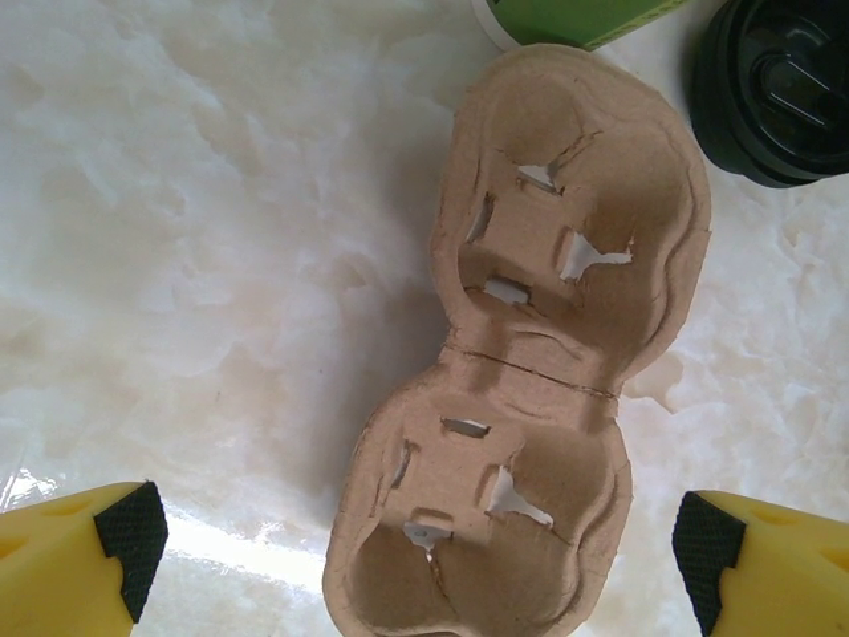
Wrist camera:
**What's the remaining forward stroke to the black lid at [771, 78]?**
18.6 cm.

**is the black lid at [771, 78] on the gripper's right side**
Yes.

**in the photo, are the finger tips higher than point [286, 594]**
Yes.

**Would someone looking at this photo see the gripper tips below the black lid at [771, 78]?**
Yes.

